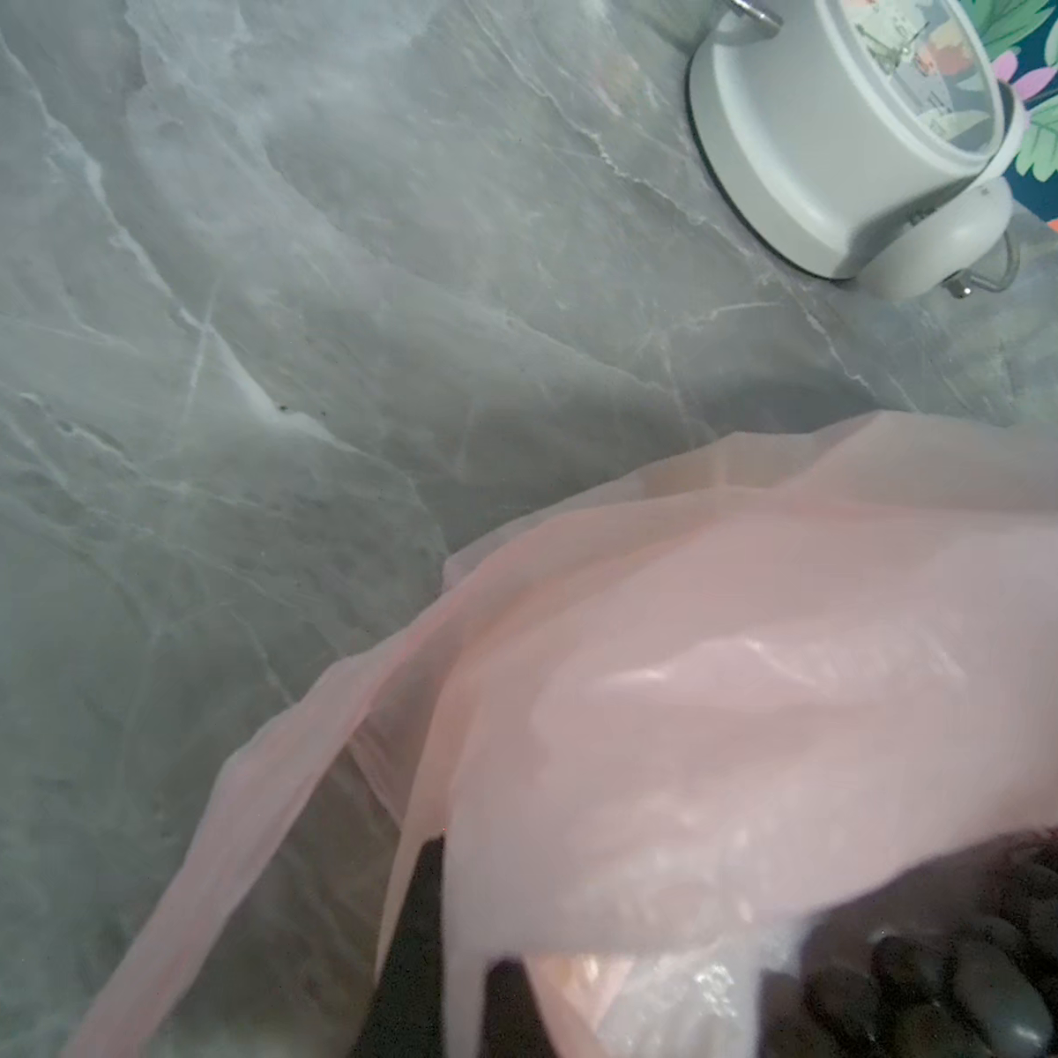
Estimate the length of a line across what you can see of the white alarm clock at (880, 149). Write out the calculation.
Actual span ≈ 13.0 cm
Edge pixels: (699, 149), (1017, 149)
Span in pixels = 1017 - 699 = 318 px
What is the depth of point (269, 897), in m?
0.117
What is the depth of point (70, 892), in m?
0.105
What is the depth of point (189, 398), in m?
0.133
